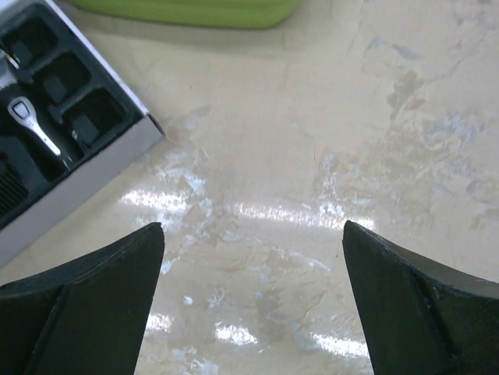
Query: In a left-to-right mirrored copy of this picture, which half holds the black hair clipper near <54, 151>: right or left?
Result: Right
Query: On which side of the black hair clipper, left or right as the camera sees it, should a brace go so it doesn't tip when the gripper pulls it sideways?
Result: Right
Query: Which thirds line would the box near <75, 126> have to cross the centre of the frame to reach: left or right?
Result: Right
